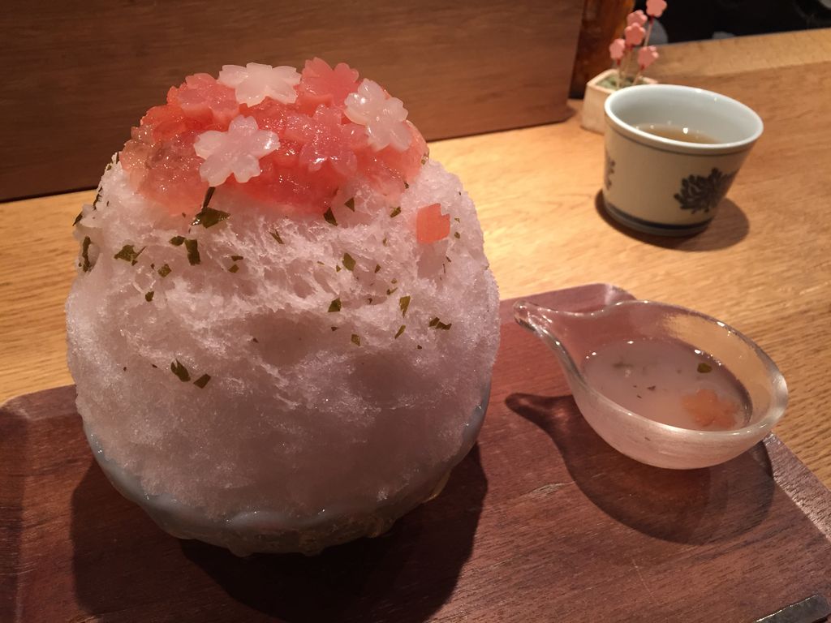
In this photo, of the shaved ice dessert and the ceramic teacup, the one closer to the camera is the shaved ice dessert.
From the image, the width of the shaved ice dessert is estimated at 5.1 inches.
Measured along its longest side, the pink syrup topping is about 3.6 inches.
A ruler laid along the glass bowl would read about 4.3 inches.
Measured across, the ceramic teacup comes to 3.5 inches.
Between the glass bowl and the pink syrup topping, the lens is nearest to the pink syrup topping.
